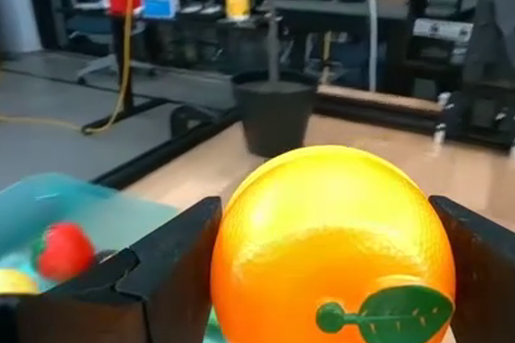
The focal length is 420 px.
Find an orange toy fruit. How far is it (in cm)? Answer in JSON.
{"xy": [331, 277], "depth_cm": 7.0}
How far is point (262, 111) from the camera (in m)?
0.54
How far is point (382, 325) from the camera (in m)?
0.07
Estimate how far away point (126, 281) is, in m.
0.07
